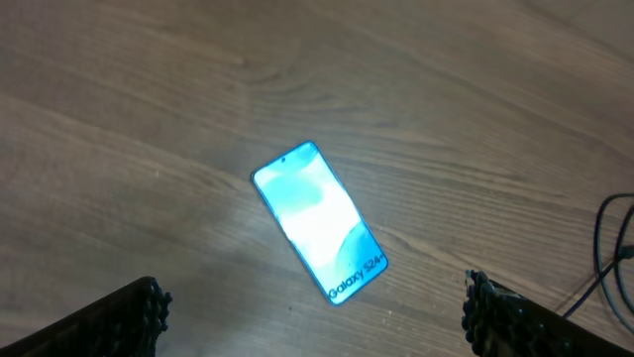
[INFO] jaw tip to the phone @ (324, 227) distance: 23.2 cm
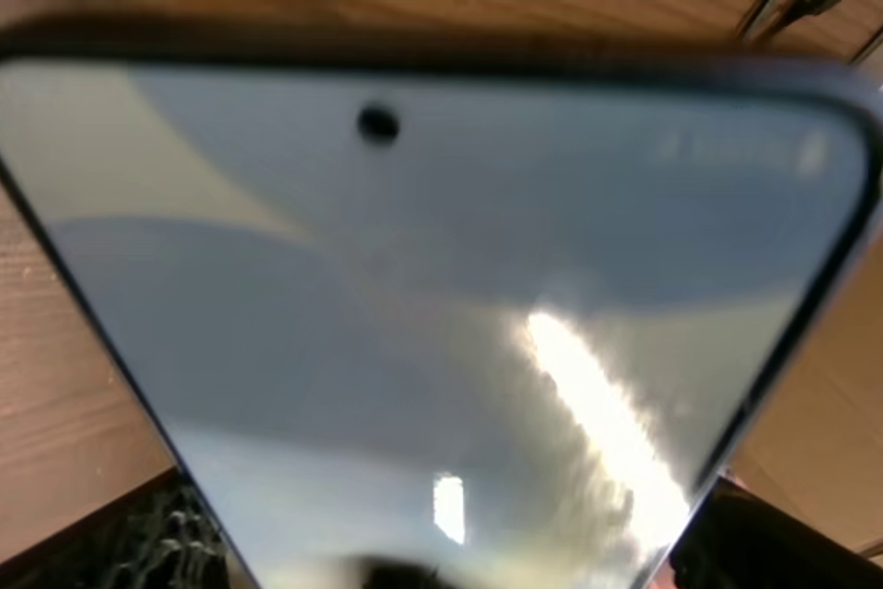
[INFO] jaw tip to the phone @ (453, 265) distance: 4.6 cm
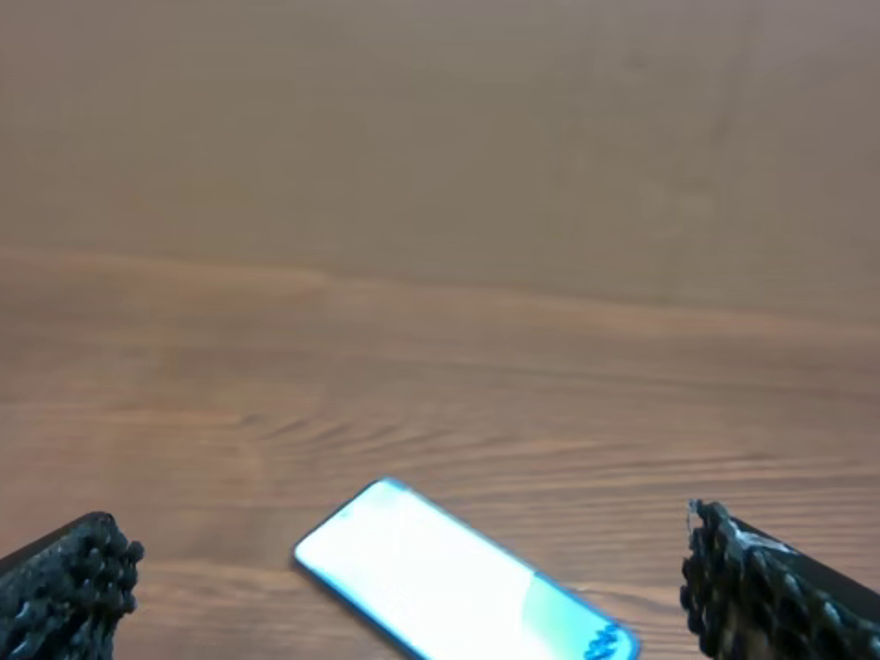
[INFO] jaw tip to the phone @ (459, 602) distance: 21.0 cm
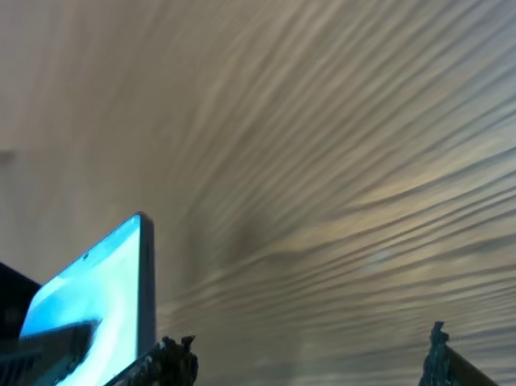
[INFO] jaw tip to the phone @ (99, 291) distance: 12.7 cm
